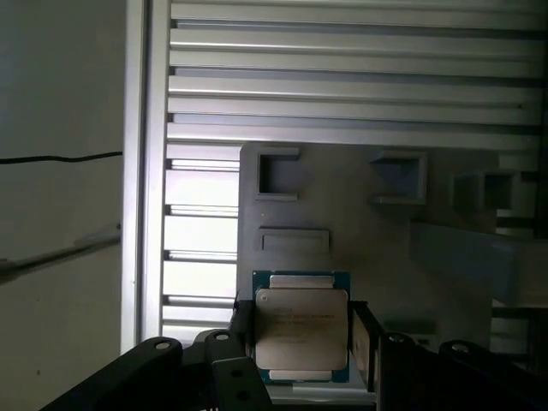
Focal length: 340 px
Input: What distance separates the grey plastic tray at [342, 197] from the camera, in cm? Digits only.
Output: 28.3
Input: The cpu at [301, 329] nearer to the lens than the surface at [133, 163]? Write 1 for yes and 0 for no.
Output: 1
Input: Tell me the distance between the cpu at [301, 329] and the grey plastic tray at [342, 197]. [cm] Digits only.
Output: 15.1
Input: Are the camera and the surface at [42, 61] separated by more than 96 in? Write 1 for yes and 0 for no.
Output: 0
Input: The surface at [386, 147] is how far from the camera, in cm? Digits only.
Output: 28.6
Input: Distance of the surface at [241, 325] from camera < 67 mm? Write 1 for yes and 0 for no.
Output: 0
